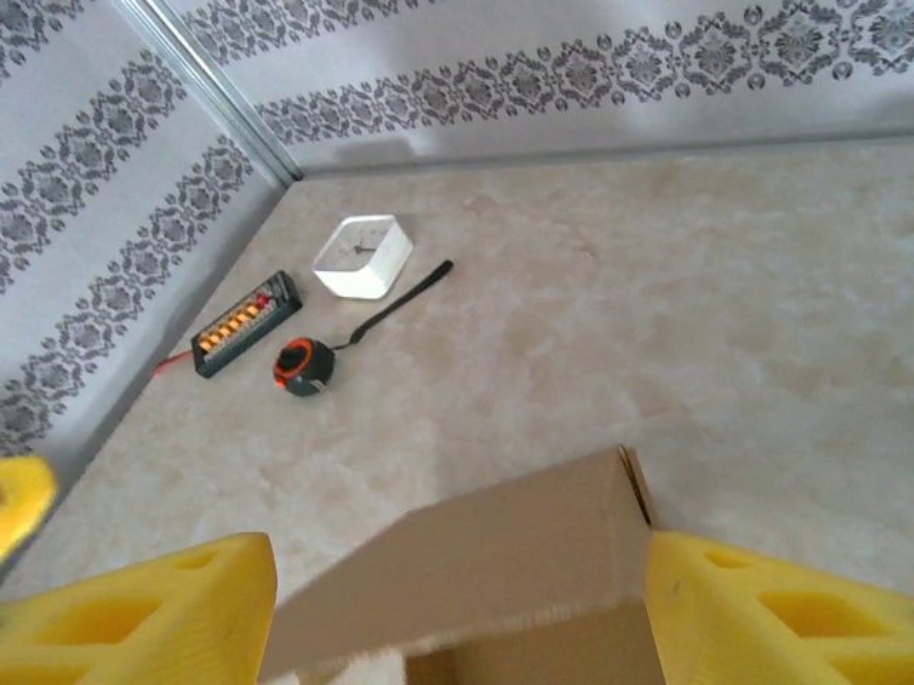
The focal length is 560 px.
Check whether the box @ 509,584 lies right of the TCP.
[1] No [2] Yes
[2] Yes
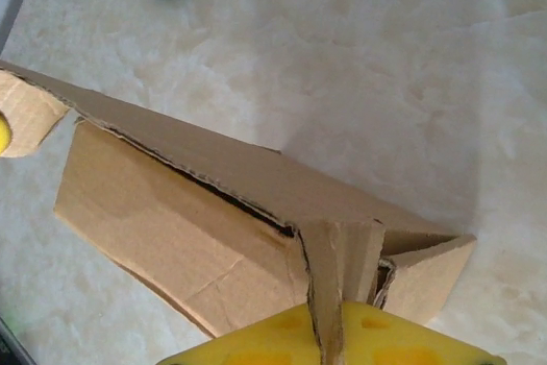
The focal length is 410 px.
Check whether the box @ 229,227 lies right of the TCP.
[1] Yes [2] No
[2] No
